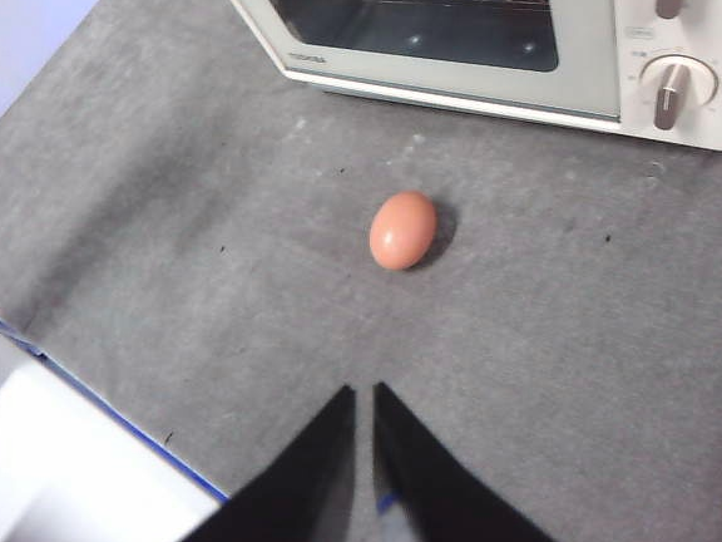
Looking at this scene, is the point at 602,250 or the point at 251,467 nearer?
the point at 602,250

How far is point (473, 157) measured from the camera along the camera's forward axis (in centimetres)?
42.5

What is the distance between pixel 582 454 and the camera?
0.305 meters

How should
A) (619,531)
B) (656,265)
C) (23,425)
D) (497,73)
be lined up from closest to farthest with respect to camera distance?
(619,531)
(656,265)
(497,73)
(23,425)

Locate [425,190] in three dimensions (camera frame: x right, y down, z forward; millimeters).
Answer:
(49, -62, 428)

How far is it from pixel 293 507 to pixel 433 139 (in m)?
0.402

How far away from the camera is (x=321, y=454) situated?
8.9 centimetres

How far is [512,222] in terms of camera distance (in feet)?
1.266

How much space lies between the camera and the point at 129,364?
1.525 ft

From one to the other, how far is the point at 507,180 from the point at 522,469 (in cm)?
19.7

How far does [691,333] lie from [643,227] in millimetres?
71

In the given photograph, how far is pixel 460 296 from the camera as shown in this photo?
376 mm

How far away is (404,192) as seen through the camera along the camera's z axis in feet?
1.305

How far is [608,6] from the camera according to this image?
0.281 m

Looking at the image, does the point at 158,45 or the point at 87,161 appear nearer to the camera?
the point at 87,161

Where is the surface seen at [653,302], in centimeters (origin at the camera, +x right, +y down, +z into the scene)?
(16.8, 1.8, 32.6)

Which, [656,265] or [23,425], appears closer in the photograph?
[656,265]

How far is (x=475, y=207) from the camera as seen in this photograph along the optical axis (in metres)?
0.403

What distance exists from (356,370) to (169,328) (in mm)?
178

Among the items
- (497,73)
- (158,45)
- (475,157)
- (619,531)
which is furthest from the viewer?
(158,45)

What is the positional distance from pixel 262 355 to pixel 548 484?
0.698 ft

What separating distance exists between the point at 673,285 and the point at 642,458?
0.329 feet

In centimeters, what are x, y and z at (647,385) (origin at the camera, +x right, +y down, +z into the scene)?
(15.5, 6.2, 30.8)
